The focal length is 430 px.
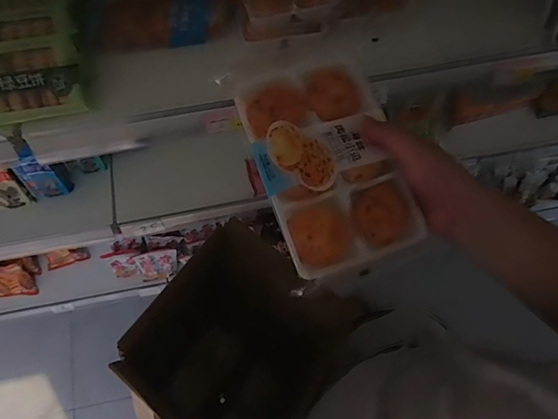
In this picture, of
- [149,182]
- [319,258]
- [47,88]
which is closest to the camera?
[319,258]

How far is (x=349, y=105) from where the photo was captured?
0.43m

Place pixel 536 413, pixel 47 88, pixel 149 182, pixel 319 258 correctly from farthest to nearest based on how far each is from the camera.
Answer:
1. pixel 149 182
2. pixel 47 88
3. pixel 319 258
4. pixel 536 413

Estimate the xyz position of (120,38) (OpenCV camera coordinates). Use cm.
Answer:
(-23.6, -25.5, 63.7)

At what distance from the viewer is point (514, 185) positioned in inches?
60.03

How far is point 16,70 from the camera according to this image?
22.91 inches

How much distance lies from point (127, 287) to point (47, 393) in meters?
0.42

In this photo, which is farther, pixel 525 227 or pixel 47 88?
pixel 47 88

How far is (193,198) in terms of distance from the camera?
3.289ft

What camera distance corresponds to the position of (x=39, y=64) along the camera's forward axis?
1.911 feet

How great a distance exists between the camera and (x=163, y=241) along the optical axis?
1.43 meters

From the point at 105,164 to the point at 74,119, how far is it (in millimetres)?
446

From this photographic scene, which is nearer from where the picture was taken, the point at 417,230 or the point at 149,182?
the point at 417,230

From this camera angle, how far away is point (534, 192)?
155.0cm

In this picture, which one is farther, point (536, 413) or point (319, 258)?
point (319, 258)

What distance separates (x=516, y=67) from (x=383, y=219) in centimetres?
50.8

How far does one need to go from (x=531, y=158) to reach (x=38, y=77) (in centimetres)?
150.7

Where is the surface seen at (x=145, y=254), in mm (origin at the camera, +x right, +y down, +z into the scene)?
(-433, 147, 1388)

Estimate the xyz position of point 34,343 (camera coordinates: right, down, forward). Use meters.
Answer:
(-0.825, 0.452, 1.444)

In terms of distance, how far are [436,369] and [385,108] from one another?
76.6cm

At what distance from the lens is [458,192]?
0.39 m

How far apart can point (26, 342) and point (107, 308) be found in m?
0.28

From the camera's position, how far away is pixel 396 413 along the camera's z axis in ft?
1.19
